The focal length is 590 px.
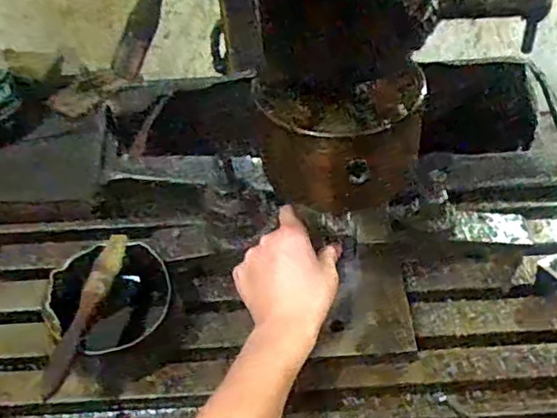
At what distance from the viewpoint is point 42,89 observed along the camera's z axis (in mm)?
1483

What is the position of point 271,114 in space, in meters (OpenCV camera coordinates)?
(-0.004, -0.064, 0.409)

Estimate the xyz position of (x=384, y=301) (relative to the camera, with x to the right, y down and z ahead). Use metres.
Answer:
(0.094, 0.082, 0.509)

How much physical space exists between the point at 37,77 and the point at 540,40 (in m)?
1.339

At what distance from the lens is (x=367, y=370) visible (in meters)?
0.491

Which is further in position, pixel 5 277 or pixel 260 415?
pixel 5 277

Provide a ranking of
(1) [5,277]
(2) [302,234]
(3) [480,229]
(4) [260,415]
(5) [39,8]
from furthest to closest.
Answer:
(5) [39,8] > (1) [5,277] > (3) [480,229] > (2) [302,234] > (4) [260,415]

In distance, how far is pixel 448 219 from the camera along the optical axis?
1.718 ft

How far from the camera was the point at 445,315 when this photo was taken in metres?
0.517

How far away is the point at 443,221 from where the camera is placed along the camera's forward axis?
52.8 cm

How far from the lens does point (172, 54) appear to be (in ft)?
5.642

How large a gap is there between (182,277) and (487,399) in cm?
29.5

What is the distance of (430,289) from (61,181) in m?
1.195

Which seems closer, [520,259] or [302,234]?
[302,234]

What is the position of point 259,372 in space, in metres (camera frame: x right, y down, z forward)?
(-0.012, 0.109, 0.387)

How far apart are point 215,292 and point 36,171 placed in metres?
1.075

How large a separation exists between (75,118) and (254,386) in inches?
50.76

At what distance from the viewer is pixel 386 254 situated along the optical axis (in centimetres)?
53.8

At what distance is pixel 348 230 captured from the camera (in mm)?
537

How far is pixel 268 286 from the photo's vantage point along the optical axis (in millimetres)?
465

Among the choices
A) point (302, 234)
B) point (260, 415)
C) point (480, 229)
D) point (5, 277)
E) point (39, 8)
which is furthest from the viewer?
point (39, 8)

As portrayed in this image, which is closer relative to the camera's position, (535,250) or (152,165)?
(535,250)

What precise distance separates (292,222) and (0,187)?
1182 mm
